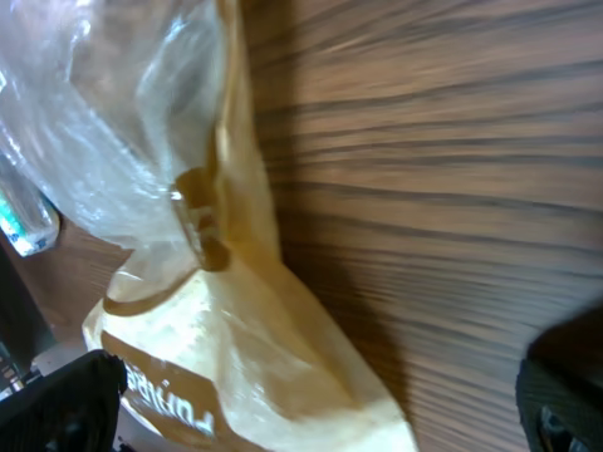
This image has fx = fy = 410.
[INFO] required lateral move for the bag at x=114, y=114: left
